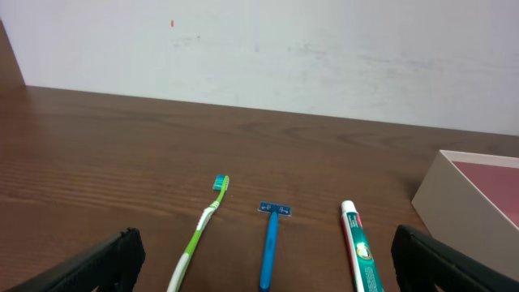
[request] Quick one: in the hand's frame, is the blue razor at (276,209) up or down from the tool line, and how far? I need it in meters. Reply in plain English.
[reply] The up/down move of the end effector in its own frame that lines it up with the blue razor at (276,209) is 0.145 meters down.
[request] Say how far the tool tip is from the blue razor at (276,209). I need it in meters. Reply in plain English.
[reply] The separation between the fingertips and the blue razor at (276,209) measures 0.242 meters.
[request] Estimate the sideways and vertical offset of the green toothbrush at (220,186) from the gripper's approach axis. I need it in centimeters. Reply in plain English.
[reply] To line the gripper up with the green toothbrush at (220,186) in its own frame, it should move 5.6 centimeters to the left and 13.4 centimeters down.
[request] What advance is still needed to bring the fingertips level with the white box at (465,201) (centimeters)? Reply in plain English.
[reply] Depth-wise, along the approach, the white box at (465,201) lies in front of the fingers by 15.6 centimeters.
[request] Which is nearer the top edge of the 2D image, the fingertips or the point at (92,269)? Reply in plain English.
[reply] The fingertips are nearer the top of the 2D image than the point at (92,269).
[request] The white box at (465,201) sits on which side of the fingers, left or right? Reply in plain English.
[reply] The lateral correction needed for the white box at (465,201) is to the right.
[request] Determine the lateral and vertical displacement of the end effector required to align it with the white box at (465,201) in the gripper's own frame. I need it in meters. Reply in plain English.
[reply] The alignment correction needed for the white box at (465,201) in the gripper's frame is 0.220 meters to the right and 0.104 meters down.
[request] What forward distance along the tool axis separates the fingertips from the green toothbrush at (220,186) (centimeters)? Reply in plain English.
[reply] In the pointing direction, the distance still to close between the jaws and the green toothbrush at (220,186) is 22.8 centimeters.
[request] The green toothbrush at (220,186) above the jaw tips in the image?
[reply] Yes.
